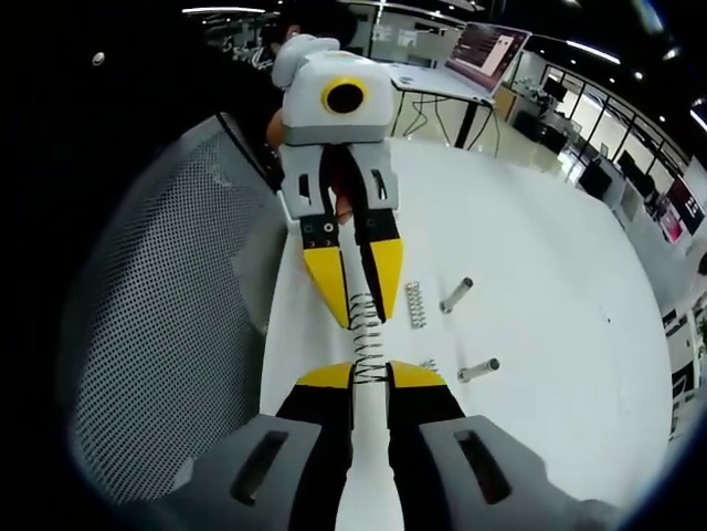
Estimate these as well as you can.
- straight-line distance the spot at (362, 210) to the pin at (455, 294): 13.9 centimeters
- the pin at (455, 294) observed depth: 22.7 centimeters
- nearer of the spot at (281, 236) and the spot at (366, 252): the spot at (366, 252)
- sensor-to-spot at (510, 395) distance: 19.5 centimeters
- the spot at (310, 145) depth beyond the spot at (285, 418): 8.8 centimeters
- the spot at (320, 329) or the spot at (362, 210) in front: the spot at (362, 210)
